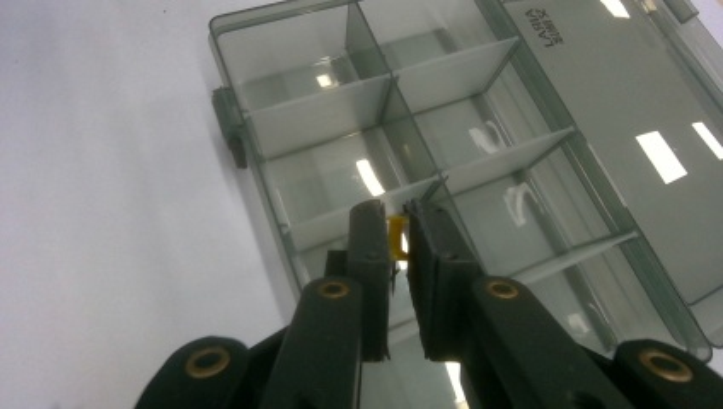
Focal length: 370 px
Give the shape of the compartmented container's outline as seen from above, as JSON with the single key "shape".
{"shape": "rectangle"}
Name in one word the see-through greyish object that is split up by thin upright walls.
Organizer
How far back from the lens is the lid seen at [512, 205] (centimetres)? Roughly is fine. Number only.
18
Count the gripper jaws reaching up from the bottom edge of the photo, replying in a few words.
Two jaws
